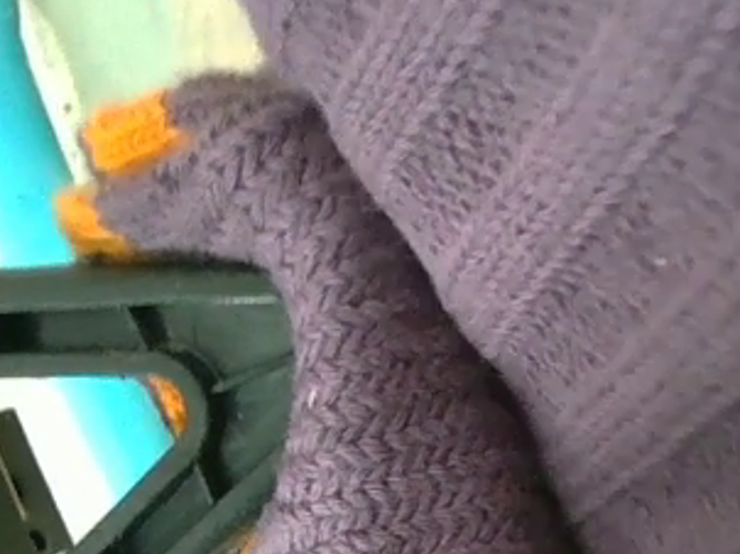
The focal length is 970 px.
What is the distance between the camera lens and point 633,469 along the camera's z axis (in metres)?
0.068

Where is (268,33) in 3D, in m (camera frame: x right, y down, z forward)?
(-0.008, -0.019, 0.080)

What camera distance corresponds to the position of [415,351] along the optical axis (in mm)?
74

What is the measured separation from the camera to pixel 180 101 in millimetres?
87

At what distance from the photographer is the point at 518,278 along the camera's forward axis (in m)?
0.069

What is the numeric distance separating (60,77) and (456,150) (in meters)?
0.272

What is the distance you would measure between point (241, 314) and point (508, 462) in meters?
0.028

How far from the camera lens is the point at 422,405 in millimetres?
73

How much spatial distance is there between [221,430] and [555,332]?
37 mm

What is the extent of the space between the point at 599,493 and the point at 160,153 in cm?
4.7

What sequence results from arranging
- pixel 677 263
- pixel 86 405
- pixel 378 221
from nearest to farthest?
1. pixel 677 263
2. pixel 378 221
3. pixel 86 405

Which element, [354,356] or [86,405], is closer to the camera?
[354,356]

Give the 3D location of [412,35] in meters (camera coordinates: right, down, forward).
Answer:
(0.003, -0.016, 0.069)

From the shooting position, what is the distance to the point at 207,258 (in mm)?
90

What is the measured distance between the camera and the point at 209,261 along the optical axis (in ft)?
0.293

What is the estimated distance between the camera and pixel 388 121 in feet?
0.238

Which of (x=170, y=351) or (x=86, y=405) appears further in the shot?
(x=86, y=405)

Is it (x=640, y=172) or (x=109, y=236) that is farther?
(x=109, y=236)

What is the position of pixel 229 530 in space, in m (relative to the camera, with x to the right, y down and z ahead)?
(-0.013, 0.024, 0.089)

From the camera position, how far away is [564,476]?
0.074 m

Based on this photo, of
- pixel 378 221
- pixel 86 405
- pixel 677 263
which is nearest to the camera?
pixel 677 263

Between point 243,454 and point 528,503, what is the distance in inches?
1.21

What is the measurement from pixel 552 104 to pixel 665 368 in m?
0.019
